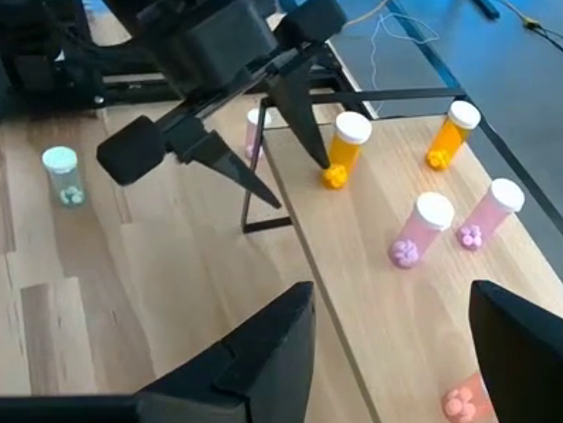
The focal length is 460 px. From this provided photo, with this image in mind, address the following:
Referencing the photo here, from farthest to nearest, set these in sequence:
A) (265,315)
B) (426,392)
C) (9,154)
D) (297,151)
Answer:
(9,154) → (297,151) → (426,392) → (265,315)

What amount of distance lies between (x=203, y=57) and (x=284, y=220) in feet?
0.89

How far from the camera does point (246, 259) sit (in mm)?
487

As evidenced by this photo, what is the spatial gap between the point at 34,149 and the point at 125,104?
0.11 metres

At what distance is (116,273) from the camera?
1.501 feet

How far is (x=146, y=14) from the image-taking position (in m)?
0.30

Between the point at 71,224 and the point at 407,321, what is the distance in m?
0.34

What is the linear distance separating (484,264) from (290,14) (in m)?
0.24

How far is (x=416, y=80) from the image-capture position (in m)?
2.19

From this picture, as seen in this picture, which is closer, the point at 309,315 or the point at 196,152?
the point at 309,315

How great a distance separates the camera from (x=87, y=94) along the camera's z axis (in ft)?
1.82

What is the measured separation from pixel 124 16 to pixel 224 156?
0.11 m

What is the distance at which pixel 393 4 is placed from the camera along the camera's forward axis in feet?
8.46

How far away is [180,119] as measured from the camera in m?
0.31

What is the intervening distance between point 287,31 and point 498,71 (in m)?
2.45

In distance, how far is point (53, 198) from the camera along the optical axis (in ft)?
1.63

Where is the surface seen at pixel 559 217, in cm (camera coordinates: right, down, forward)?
(118.2, 2.6, 178.9)

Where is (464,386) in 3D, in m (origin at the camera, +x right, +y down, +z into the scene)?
(0.118, 0.113, 0.278)

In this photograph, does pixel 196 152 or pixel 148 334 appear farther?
pixel 148 334

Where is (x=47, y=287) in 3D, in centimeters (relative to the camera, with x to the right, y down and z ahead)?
(-20.3, 6.7, 44.0)

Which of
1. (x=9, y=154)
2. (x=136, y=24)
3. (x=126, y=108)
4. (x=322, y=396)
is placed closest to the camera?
(x=136, y=24)

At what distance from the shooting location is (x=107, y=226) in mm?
486

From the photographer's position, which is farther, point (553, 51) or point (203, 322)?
point (553, 51)
